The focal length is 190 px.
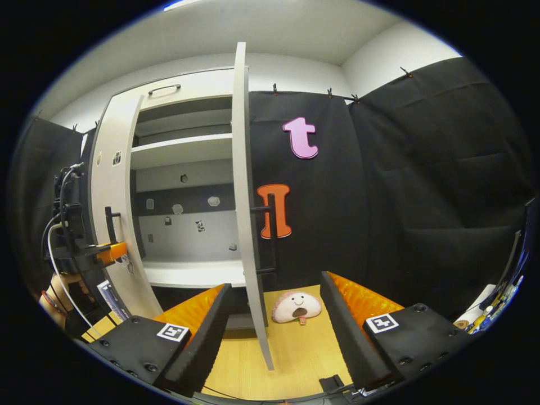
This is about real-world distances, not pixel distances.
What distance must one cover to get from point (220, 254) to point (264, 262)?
0.144m

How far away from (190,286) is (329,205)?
453 mm

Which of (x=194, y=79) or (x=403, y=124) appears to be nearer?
(x=194, y=79)

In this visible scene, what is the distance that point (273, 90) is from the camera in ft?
1.761

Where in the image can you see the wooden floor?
(297, 354)

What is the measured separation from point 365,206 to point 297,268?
322mm

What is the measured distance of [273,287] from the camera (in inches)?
20.76

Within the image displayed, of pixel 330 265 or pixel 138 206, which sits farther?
pixel 330 265

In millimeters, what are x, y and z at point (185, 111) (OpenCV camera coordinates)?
(-170, -209, 290)

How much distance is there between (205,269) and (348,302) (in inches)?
13.14

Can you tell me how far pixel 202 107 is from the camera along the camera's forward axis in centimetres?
28.6

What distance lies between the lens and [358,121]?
538 mm

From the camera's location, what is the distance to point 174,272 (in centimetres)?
31.7

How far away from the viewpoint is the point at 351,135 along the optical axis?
1.756 ft

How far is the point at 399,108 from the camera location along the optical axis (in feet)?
1.208

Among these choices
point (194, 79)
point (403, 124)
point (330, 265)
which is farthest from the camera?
point (330, 265)

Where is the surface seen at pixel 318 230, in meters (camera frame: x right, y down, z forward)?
(0.149, 0.097, 0.536)

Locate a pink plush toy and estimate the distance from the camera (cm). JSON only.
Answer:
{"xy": [296, 306], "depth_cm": 38.7}

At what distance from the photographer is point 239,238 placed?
0.122 meters

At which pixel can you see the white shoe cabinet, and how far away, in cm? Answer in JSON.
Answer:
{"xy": [185, 152], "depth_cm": 30.4}
